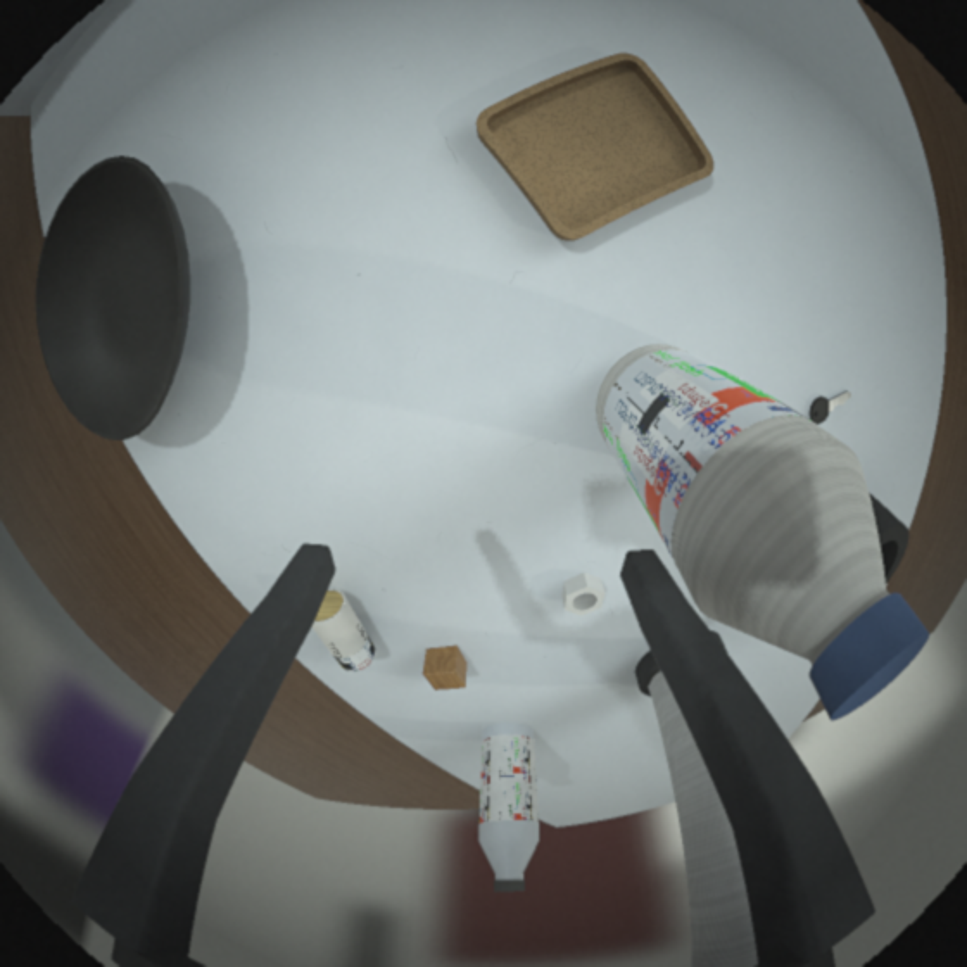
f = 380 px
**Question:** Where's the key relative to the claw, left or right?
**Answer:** right

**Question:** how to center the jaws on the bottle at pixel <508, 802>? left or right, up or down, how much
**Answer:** right 3 centimeters and down 34 centimeters

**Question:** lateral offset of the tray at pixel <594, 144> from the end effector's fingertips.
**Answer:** right 5 centimeters

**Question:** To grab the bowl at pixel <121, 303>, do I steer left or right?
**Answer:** left

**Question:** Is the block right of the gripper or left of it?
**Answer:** left

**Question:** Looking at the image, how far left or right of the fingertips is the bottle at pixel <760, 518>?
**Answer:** right 6 centimeters

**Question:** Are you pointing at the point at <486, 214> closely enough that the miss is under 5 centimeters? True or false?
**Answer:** false

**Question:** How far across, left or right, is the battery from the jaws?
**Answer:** left 10 centimeters

